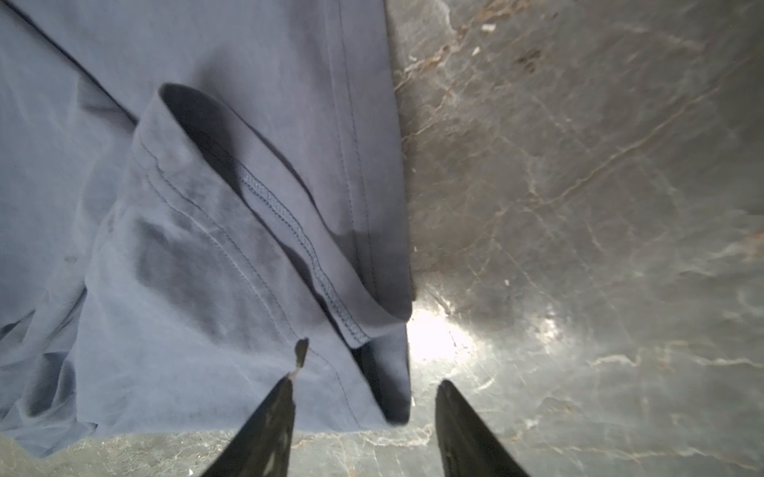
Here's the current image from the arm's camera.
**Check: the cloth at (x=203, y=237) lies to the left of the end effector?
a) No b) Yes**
b) Yes

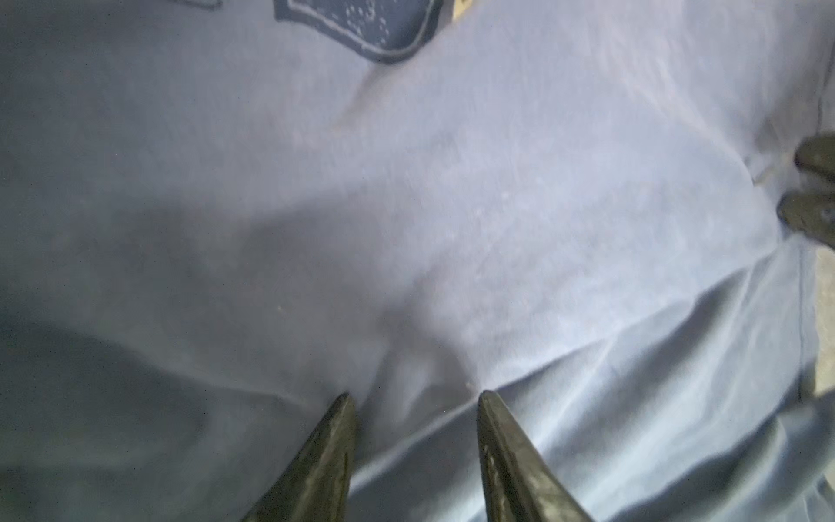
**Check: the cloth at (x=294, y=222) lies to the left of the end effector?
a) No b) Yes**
b) Yes

